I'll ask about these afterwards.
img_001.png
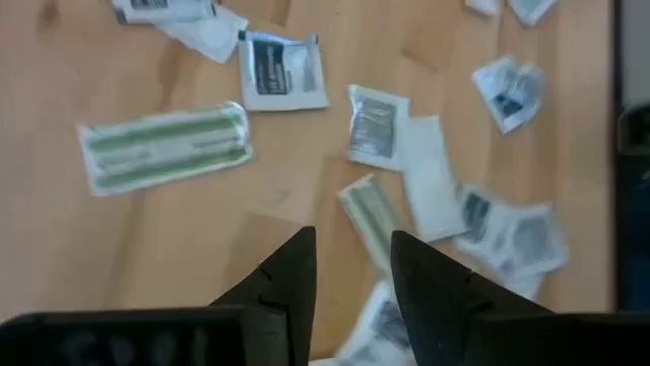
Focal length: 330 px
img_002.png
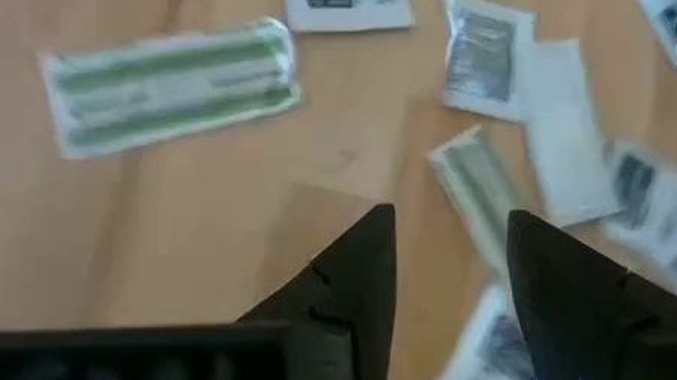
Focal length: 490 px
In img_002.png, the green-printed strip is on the left.
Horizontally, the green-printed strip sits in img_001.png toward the left.
